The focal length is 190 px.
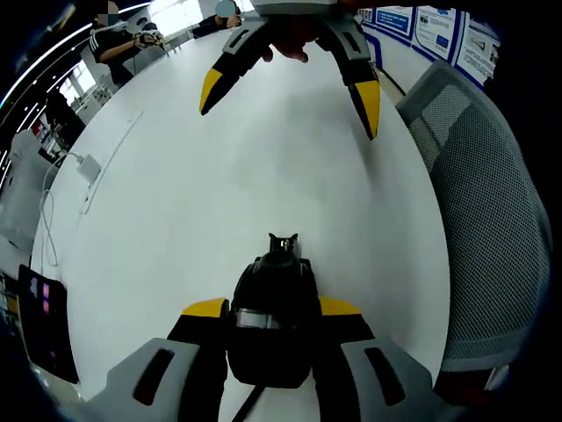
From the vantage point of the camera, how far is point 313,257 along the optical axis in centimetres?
16.7

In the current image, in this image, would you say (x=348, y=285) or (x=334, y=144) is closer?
(x=348, y=285)

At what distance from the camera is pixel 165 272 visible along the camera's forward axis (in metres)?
0.168

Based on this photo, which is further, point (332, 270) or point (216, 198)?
point (216, 198)

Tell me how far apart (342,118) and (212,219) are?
23.4 cm

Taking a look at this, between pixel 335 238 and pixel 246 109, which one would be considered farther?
pixel 246 109

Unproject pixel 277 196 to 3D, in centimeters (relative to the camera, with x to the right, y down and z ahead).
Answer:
(0.1, -1.9, 19.5)

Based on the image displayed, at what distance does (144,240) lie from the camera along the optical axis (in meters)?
0.186

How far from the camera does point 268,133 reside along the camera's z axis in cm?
23.9

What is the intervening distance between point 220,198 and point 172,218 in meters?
0.065

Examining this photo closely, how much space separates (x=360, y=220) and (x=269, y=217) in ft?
0.309

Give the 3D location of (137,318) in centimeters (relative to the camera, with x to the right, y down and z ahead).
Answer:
(-16.2, 12.1, 14.5)

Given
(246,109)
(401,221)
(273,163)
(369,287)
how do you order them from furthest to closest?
(246,109) > (273,163) > (401,221) > (369,287)

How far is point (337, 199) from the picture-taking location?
19.0cm

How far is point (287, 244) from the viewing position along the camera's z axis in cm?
16.3

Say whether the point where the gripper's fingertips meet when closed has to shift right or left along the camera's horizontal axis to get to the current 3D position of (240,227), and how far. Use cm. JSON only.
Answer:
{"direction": "left", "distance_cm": 4.0}

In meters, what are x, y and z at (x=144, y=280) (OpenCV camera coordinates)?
(-0.152, 0.075, 0.165)

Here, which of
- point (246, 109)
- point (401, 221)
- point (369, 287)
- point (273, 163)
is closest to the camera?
point (369, 287)

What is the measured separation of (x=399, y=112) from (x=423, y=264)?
0.918 ft

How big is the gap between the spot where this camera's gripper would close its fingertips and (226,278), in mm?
70

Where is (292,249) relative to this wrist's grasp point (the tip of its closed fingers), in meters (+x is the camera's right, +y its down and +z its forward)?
(0.011, -0.027, 0.049)

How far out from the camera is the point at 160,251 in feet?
0.586

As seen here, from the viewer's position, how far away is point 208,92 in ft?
0.479

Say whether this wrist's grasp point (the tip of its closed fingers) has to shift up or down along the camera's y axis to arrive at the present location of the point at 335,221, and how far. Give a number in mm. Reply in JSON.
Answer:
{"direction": "up", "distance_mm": 51}

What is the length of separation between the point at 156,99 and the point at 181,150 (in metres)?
0.312

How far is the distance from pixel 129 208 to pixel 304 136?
0.884ft

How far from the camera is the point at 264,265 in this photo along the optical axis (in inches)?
3.76
